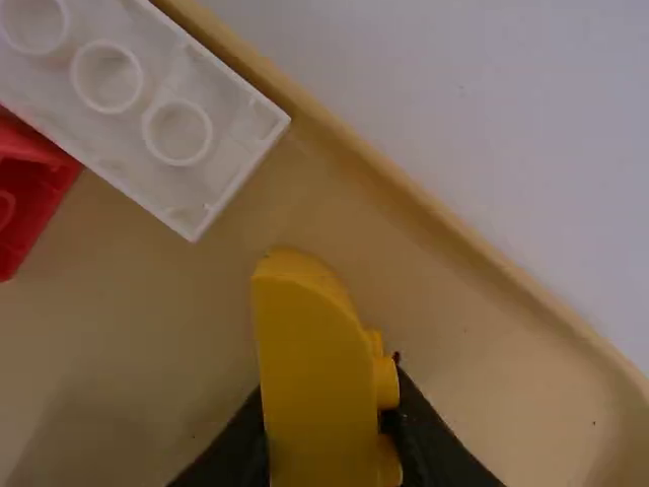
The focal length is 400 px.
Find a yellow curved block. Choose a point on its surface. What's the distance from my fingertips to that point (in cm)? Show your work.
Where the fingertips would meet: pixel (335, 391), depth ≈ 9.5 cm
Yellow curved block: pixel (328, 377), depth ≈ 6.9 cm
Ahead = object depth - fingertip depth = 6.9 - 9.5 = -2.6 cm
Right of the fingertips ≈ -0.1 cm
Down from the fingertips ≈ -1.2 cm
Total distance = √(ahead² + right² + down²) = √((-2.6)² + (-0.1)² + (-1.2)²) = 2.9 cm
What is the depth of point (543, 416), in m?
0.107
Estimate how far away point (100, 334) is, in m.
0.092
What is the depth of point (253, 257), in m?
0.094
